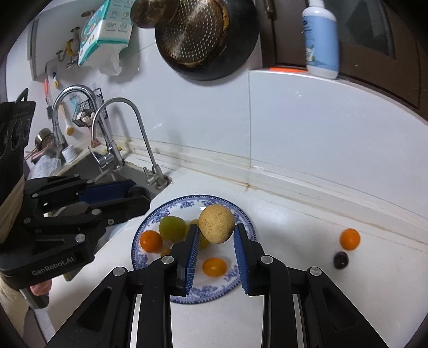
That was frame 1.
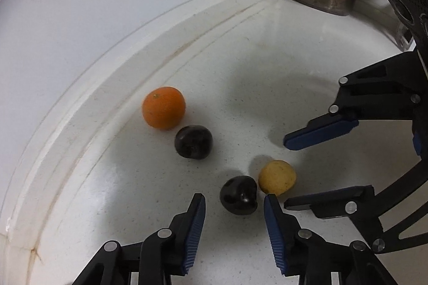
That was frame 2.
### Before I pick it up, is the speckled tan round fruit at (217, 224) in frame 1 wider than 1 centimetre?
Yes

